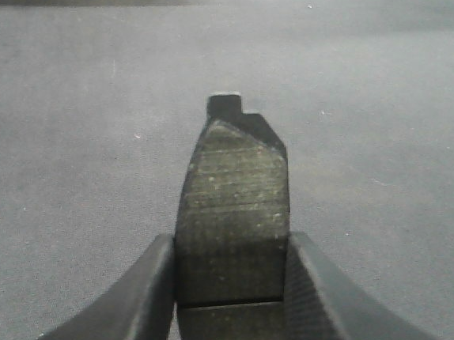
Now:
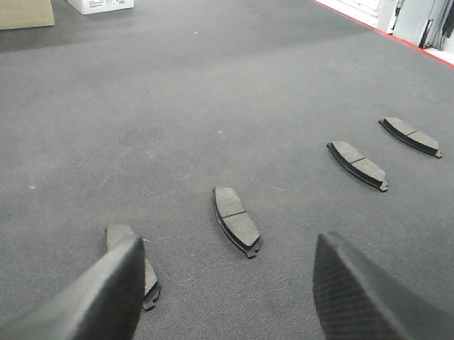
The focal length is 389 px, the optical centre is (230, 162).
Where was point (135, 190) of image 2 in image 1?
hidden
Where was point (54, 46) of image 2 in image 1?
[172, 5]
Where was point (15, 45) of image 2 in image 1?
[136, 0]
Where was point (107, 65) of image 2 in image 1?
[218, 29]
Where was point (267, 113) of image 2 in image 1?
[377, 100]
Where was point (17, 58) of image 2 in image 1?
[136, 13]
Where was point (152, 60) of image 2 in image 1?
[262, 30]
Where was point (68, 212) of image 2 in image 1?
[166, 166]
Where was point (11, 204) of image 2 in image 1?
[117, 149]
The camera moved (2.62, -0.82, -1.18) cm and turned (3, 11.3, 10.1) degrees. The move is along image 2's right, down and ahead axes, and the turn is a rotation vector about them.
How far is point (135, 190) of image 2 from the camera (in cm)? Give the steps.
Same point in image 1: hidden, so can't triangulate
Depth by eye ≈ 50.3 cm
